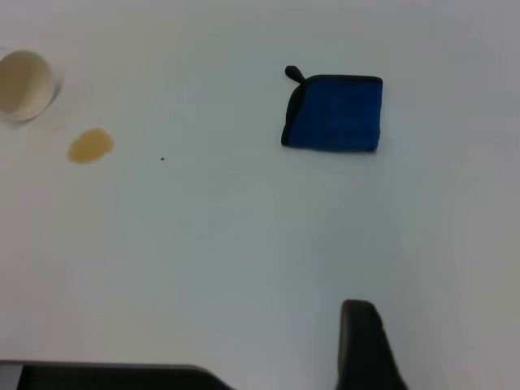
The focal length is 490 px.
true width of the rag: 4.4 inches
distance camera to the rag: 23.5 inches
